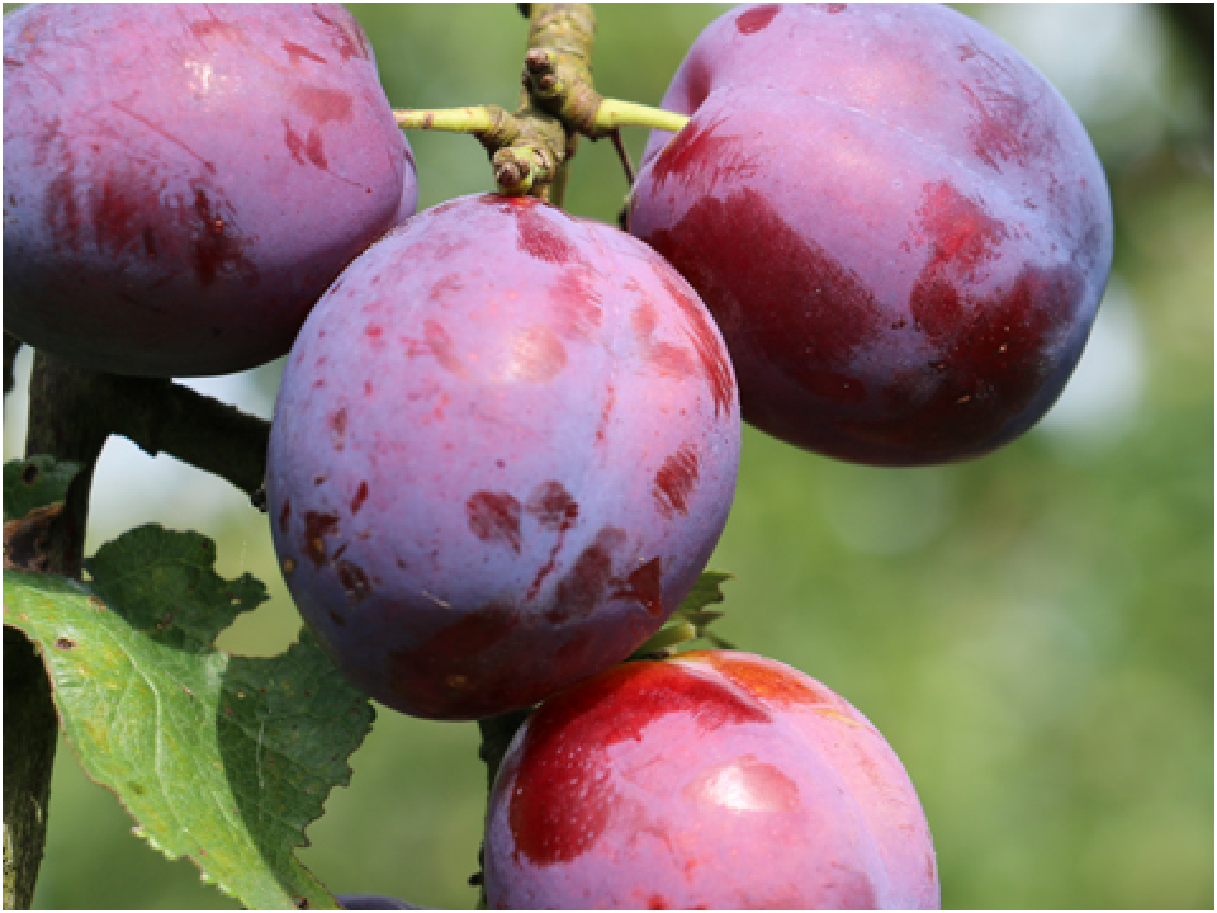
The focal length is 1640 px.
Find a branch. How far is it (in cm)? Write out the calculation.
Position in the image: (188, 429)
Opposite edges: (105, 391), (264, 462)
Size in the image = sqrt((264 - 105)^2 + (462 - 391)^2) = 174 px
Physical size: about 1.9 cm
Distance from the camera = focal length * physical size / size in the image = 1640 * 1.9 / 174 = 17.9 cm
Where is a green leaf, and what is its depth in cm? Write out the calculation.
Position in the image: (688, 620)
Opposite edges: (650, 658), (731, 574)
Size in the image = sqrt((731 - 650)^2 + (658 - 574)^2) = 117 px
Physical size: about 1.3 cm
Distance from the camera = focal length * physical size / size in the image = 1640 * 1.3 / 117 = 18.2 cm
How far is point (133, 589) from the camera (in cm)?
17.0
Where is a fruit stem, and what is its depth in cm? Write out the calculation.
Position in the image: (465, 123)
Opposite edges: (394, 115), (518, 128)
Size in the image = sqrt((518 - 394)^2 + (128 - 115)^2) = 125 px
Physical size: about 1.3 cm
Distance from the camera = focal length * physical size / size in the image = 1640 * 1.3 / 125 = 17.1 cm
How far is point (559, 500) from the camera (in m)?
0.14
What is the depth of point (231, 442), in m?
0.17
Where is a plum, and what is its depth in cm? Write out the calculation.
Position in the image: (500, 455)
Opposite edges: (399, 708), (592, 221)
Size in the image = sqrt((592 - 399)^2 + (708 - 221)^2) = 524 px
Physical size: about 4.5 cm
Distance from the camera = focal length * physical size / size in the image = 1640 * 4.5 / 524 = 14.1 cm
